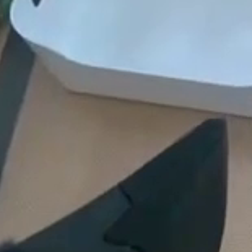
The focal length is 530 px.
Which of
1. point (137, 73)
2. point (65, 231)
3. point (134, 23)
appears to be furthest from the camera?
point (134, 23)

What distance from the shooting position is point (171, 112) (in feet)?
1.32

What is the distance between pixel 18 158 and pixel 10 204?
32 millimetres

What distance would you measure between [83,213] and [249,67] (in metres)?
0.35

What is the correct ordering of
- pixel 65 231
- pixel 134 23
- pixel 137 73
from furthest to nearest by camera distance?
pixel 134 23 > pixel 137 73 > pixel 65 231

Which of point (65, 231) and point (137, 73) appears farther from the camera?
point (137, 73)

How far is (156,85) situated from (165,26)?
82 mm

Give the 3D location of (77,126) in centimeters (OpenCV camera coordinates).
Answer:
(-3.3, -0.1, 40.7)

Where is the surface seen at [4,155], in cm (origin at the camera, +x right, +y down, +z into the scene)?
(-8.0, 1.9, 40.5)

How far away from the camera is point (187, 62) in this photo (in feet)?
1.35

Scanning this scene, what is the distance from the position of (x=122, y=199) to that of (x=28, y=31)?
30.1cm

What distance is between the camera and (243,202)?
0.37m

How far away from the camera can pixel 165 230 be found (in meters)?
0.07

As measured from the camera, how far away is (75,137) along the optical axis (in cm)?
40.4

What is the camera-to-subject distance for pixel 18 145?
406 mm

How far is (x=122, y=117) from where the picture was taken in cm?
40.6

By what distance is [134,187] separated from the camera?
79 mm

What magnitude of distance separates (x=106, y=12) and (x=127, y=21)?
0.062 ft

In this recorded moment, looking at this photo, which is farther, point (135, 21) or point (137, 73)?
point (135, 21)

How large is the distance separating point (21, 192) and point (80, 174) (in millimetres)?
39

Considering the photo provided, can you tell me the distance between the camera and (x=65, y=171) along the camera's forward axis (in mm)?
395

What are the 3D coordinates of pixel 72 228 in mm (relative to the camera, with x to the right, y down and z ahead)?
(-6, 12, 70)
